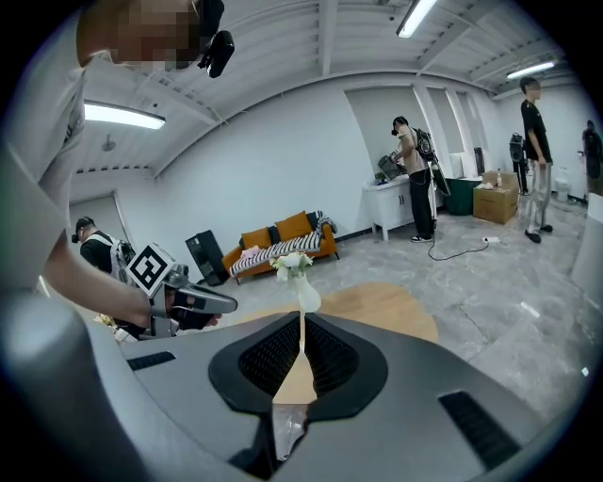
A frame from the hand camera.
Point to an orange sofa. Format: JSON
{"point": [284, 240]}
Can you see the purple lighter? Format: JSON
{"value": false}
